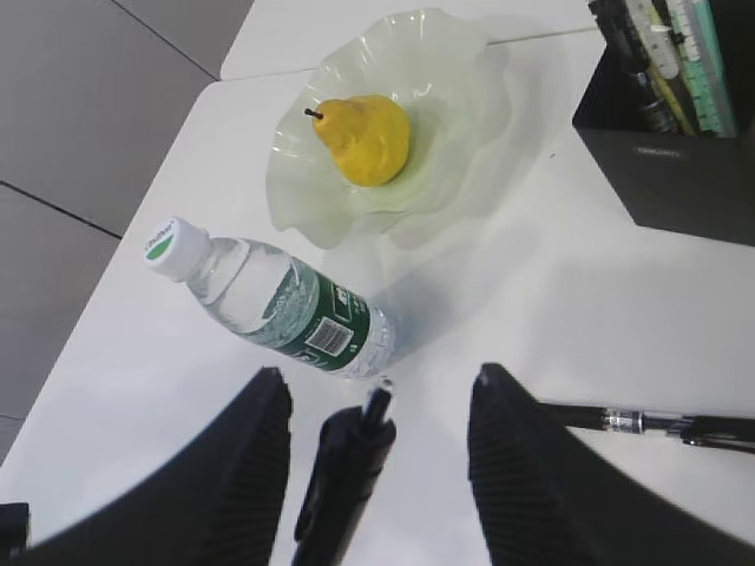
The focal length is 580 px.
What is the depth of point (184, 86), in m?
1.29
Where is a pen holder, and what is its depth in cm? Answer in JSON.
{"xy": [678, 155], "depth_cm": 24.9}
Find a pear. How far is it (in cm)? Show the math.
Location: (363, 140)
Edge pixels: (349, 100), (392, 180)
Size in the image = √((392 − 349)² + (180 − 100)²) = 91 px
Actual size ≈ 7.1 cm
Distance = focal length × actual size ÷ size in the image = 580 × 7.1 ÷ 91 = 45.3 cm
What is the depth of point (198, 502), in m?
0.07
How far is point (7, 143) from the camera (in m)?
1.06
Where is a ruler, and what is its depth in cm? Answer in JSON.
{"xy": [657, 40], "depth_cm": 27.4}
